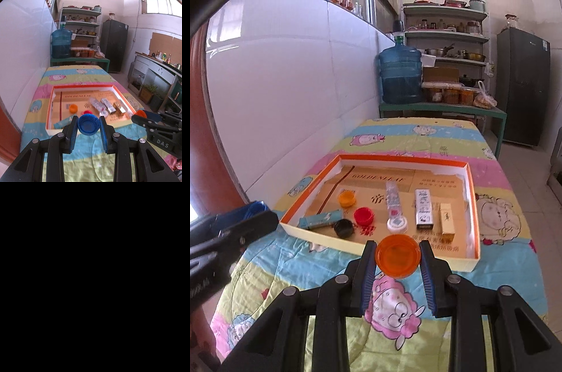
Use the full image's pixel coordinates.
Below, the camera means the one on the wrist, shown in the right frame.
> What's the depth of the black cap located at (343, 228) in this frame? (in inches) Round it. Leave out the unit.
10
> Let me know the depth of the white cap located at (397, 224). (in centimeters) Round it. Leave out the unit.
26
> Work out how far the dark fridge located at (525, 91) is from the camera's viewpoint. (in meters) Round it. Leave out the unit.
1.30
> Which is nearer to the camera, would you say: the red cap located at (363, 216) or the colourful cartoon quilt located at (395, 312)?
colourful cartoon quilt
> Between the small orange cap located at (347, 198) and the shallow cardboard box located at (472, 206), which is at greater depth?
small orange cap
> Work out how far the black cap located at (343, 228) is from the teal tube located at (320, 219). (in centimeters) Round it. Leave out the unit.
5
